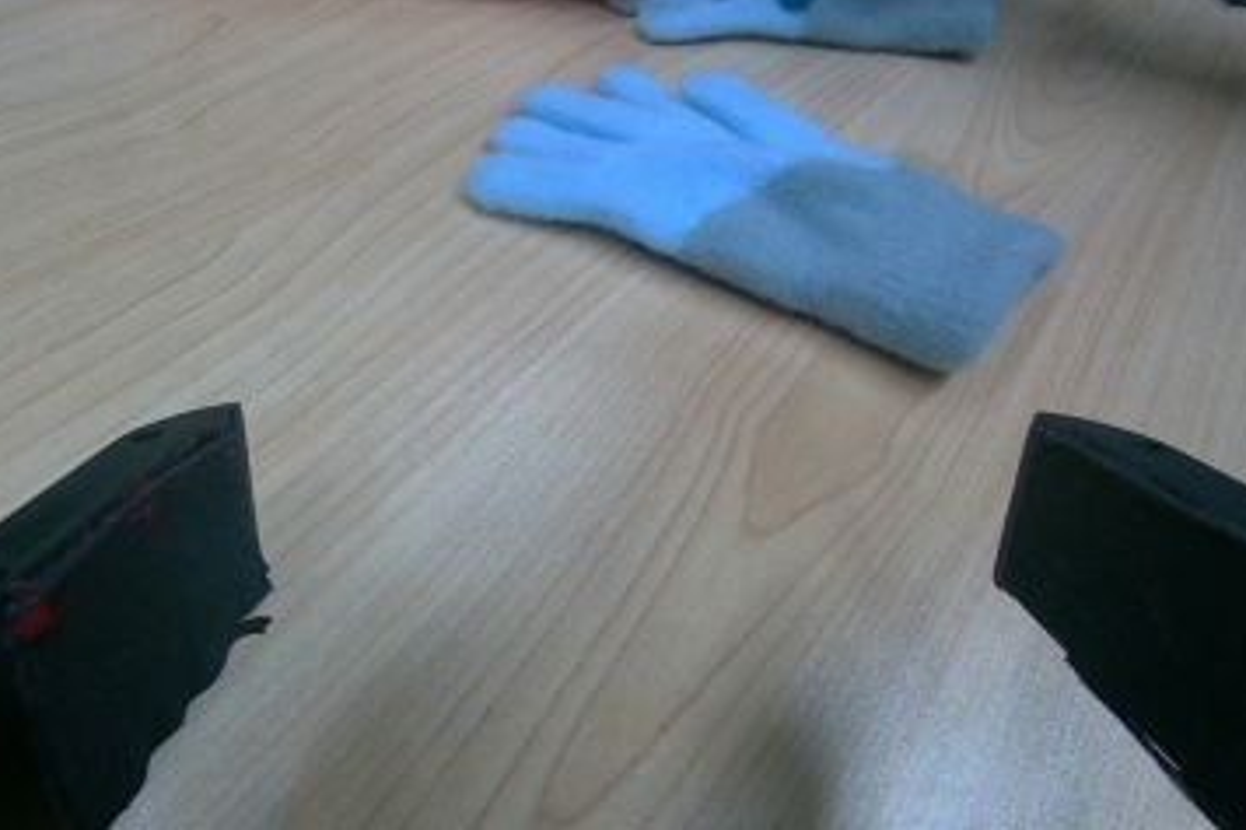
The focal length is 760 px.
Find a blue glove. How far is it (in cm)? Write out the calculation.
Location: (757, 201)
Endpoints: (516, 109), (1027, 292)
Span in pixels = sqrt((1027 - 516)^2 + (292 - 109)^2) = 543 px
Real span ≈ 13.0 cm
Depth = focal length * real span / span in pixels = 760 * 13.0 / 543 = 18.2 cm
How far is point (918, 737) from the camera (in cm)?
11.1
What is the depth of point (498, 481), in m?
0.134
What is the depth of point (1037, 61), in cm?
25.6
